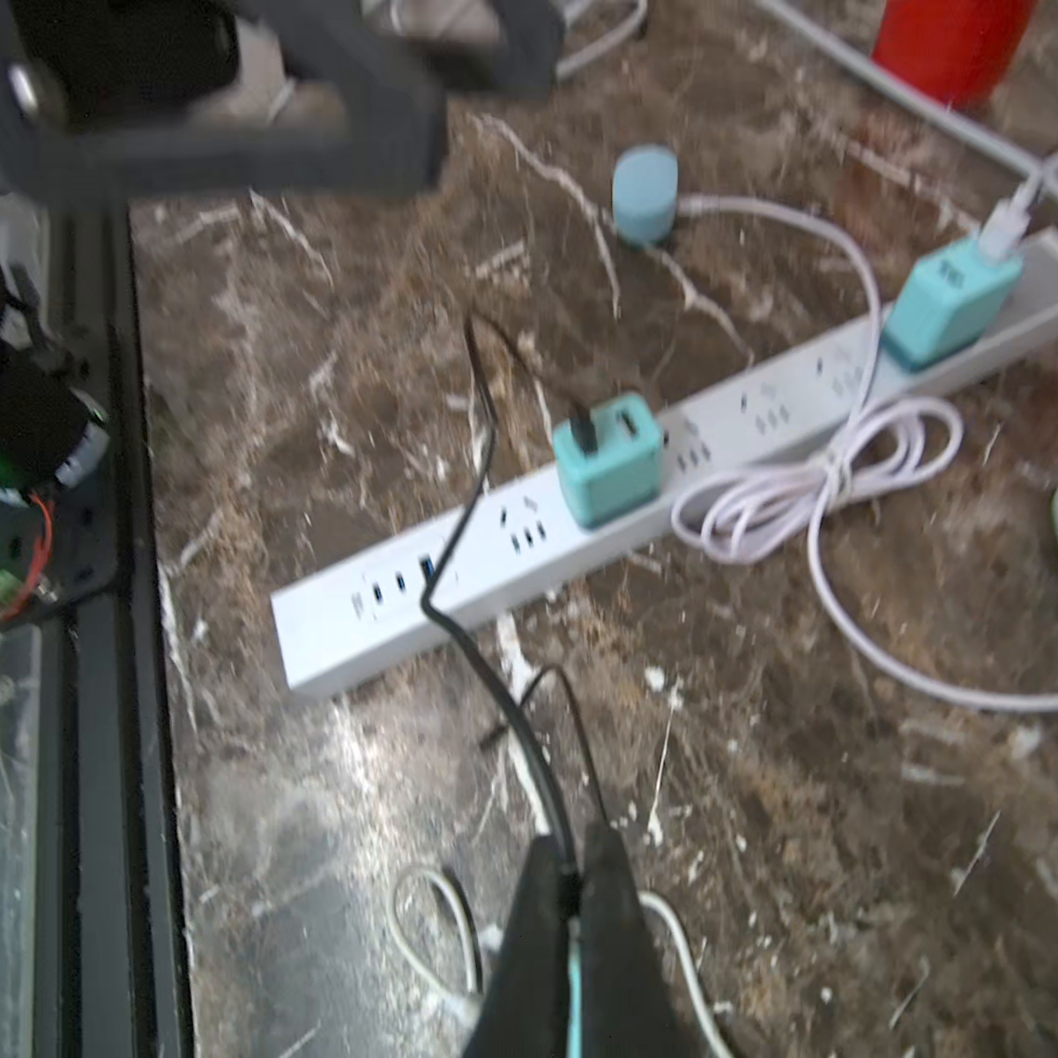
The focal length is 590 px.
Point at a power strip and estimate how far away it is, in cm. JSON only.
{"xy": [350, 619], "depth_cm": 26.0}
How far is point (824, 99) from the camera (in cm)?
42.4
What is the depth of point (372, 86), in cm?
9.1
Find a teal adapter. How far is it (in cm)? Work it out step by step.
Pixel: (608, 479)
Endpoints: (560, 483), (662, 436)
Span in pixels = √((662 - 560)² + (483 - 436)²) = 112 px
Physical span ≈ 4.3 cm
Distance from the camera = focal length · physical span / span in pixels = 590 · 4.3 / 112 = 22.7 cm
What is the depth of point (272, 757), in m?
0.270
